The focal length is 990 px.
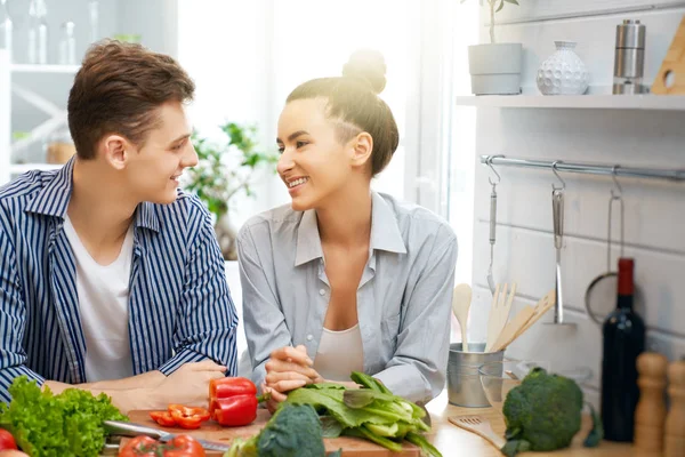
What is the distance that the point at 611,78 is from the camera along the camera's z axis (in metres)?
2.10

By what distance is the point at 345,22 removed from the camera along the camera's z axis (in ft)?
13.1

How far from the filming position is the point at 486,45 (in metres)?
2.41

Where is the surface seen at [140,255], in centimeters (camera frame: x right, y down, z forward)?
(-48, 6, 235)

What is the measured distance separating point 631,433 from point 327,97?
3.43 feet

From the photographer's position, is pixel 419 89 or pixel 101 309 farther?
pixel 419 89

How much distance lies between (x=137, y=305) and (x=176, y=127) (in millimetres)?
439

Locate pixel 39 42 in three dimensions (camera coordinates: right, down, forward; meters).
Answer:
(-1.59, -0.97, 5.21)

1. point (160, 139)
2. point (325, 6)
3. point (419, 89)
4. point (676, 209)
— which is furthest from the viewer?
point (325, 6)

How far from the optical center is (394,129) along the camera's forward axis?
2.44 meters

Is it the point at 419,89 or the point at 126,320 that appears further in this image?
the point at 419,89

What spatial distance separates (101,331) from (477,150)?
106cm

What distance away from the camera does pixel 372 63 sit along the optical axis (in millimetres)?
2430

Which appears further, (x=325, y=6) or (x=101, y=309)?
(x=325, y=6)

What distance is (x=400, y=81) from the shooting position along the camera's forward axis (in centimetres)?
344

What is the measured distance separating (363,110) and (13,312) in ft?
3.02

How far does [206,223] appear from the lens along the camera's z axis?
8.05 ft

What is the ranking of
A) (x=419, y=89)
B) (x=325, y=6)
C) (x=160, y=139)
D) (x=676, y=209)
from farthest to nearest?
(x=325, y=6) > (x=419, y=89) > (x=160, y=139) > (x=676, y=209)

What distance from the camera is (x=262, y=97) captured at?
4926mm

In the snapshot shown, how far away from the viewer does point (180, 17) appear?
4.84 meters

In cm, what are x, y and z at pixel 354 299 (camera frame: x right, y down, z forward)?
(3, 17, 240)

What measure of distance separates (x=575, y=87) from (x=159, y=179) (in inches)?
36.9

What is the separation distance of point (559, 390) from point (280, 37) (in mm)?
3255
